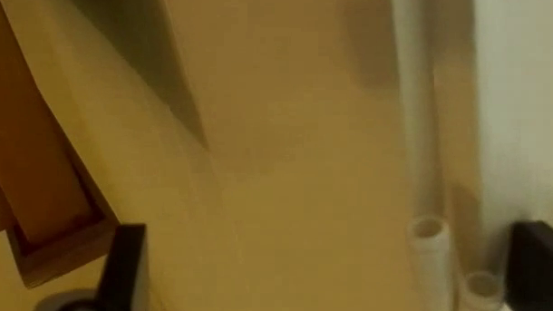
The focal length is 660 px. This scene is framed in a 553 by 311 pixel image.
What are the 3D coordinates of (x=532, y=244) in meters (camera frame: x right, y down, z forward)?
(0.056, 0.020, 0.154)

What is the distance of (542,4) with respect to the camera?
0.136 m

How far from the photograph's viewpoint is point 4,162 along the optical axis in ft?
1.126

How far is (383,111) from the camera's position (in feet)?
0.547

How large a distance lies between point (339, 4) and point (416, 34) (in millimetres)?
27

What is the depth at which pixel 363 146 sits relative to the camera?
18.5 cm

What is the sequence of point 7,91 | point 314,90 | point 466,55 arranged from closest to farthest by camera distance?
point 466,55
point 314,90
point 7,91

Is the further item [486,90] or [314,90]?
[314,90]

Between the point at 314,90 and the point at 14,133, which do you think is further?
the point at 14,133

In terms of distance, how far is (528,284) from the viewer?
156mm

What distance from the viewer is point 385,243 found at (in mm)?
199

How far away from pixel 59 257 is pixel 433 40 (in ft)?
0.922

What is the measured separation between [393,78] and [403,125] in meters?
0.012

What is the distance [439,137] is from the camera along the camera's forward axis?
0.156 metres

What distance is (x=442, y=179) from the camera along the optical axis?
0.161 metres

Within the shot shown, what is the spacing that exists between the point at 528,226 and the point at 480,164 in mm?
20

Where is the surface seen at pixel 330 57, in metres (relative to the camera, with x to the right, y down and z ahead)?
(0.014, -0.026, 0.180)

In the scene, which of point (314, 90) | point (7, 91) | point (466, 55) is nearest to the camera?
point (466, 55)

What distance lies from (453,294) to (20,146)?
0.255 metres

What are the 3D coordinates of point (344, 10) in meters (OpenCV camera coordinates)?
(0.016, -0.035, 0.163)

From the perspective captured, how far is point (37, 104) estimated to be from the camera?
34.0 centimetres

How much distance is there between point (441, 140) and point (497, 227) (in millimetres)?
24

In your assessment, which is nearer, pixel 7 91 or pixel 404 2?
pixel 404 2
